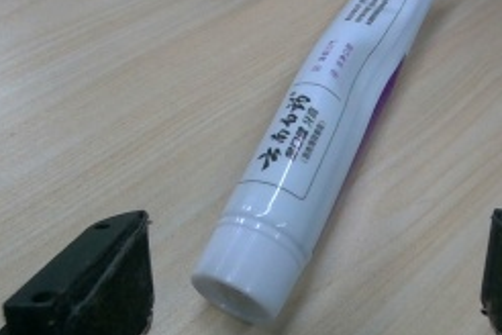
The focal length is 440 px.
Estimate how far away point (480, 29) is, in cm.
22.2
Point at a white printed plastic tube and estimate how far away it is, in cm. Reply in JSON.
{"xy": [258, 252], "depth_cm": 11.8}
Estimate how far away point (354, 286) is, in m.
0.143
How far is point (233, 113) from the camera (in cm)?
18.0
